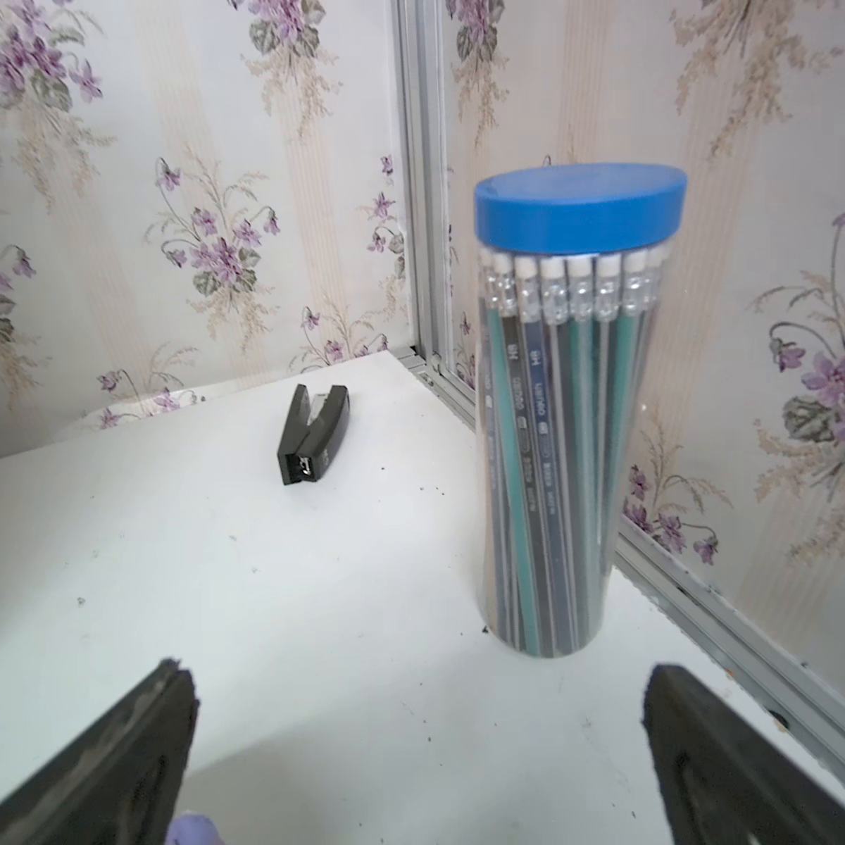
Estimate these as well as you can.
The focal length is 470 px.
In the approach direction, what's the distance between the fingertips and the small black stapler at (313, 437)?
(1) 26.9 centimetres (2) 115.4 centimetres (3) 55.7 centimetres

(1) 26.9 centimetres

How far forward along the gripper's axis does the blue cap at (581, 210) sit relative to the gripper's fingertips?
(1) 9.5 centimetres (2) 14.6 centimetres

(1) 9.5 centimetres

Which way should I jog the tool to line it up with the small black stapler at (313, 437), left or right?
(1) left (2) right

(1) left

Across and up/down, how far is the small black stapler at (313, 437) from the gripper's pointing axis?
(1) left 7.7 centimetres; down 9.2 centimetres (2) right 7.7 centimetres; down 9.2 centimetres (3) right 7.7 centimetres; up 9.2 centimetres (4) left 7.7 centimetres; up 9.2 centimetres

(1) left 7.7 centimetres; down 9.2 centimetres

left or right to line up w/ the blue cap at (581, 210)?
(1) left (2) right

(2) right

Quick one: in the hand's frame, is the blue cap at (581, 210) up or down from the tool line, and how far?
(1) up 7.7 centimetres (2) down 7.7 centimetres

(1) up 7.7 centimetres

